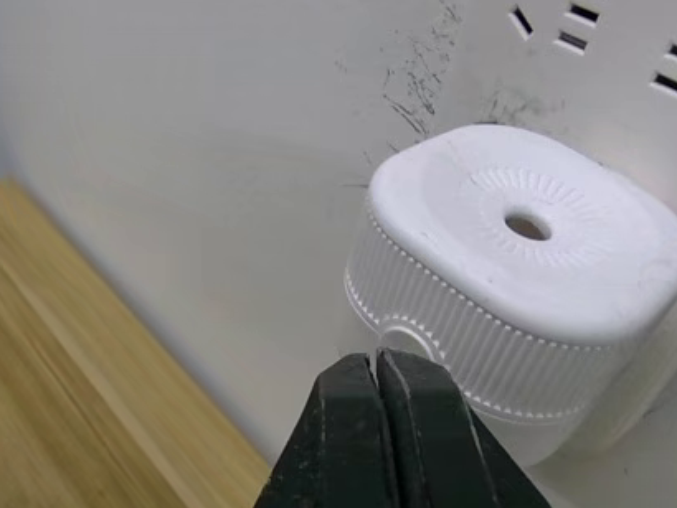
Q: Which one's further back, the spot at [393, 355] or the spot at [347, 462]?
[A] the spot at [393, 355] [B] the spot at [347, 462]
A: [A]
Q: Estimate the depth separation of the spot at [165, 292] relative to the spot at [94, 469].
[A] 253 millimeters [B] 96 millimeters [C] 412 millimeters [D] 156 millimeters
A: [B]
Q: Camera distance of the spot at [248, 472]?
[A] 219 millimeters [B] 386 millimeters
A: [B]
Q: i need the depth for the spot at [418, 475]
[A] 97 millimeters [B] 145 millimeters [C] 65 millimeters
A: [C]
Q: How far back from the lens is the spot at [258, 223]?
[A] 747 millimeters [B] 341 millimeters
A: [B]
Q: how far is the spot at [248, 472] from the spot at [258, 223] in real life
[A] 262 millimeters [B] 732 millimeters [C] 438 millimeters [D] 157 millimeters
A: [D]
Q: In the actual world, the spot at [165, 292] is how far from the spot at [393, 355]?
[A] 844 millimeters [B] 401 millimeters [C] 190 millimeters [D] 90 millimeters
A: [B]
